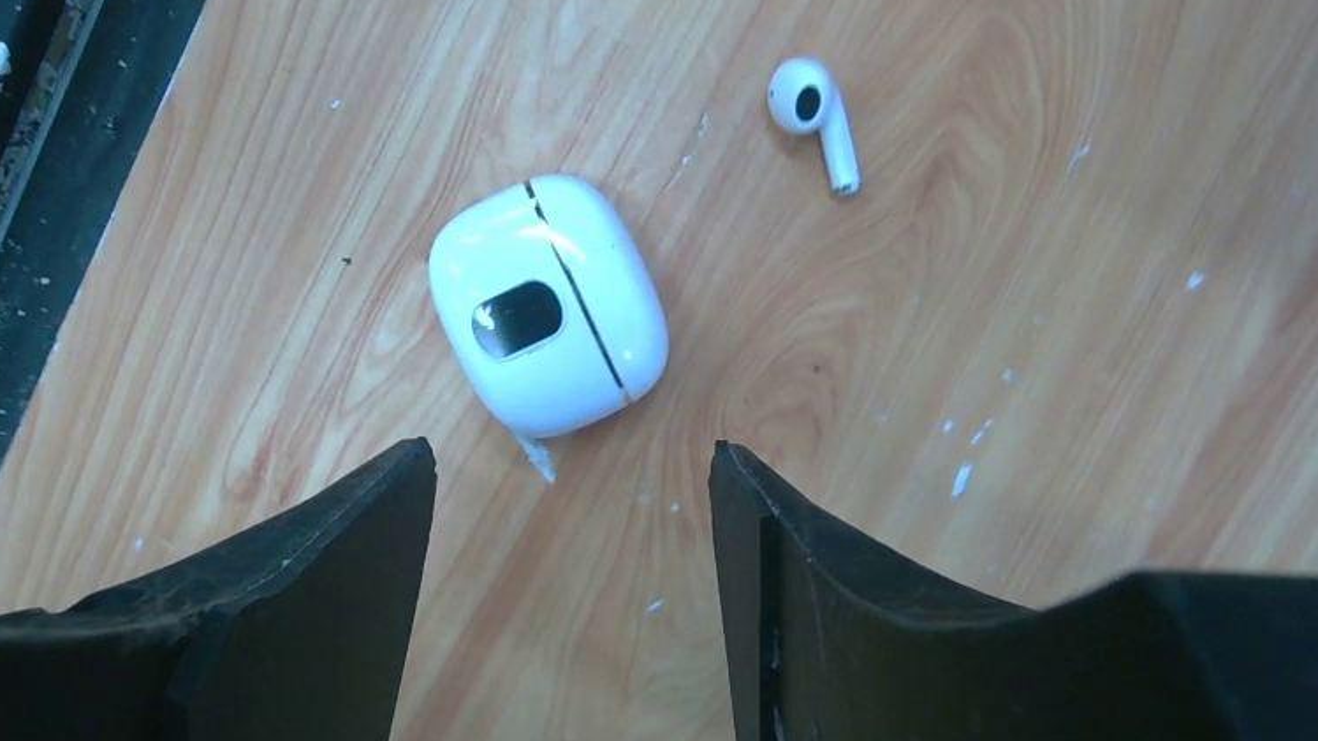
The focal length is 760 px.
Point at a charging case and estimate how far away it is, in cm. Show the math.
Pixel: (541, 282)
Endpoints: (493, 195), (603, 415)
Apparent size = √((603 − 493)² + (415 − 195)²) = 246 px
Physical size ≈ 5.2 cm
Distance from the camera = focal length × physical size ÷ apparent size = 760 × 5.2 ÷ 246 = 16.1 cm
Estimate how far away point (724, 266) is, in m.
0.18
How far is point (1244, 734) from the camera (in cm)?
2.9
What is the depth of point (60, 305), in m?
0.20
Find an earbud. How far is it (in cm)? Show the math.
Pixel: (805, 99)
Endpoints: (785, 63), (851, 195)
Apparent size = √((851 − 785)² + (195 − 63)²) = 148 px
Physical size ≈ 3.3 cm
Distance from the camera = focal length × physical size ÷ apparent size = 760 × 3.3 ÷ 148 = 16.9 cm
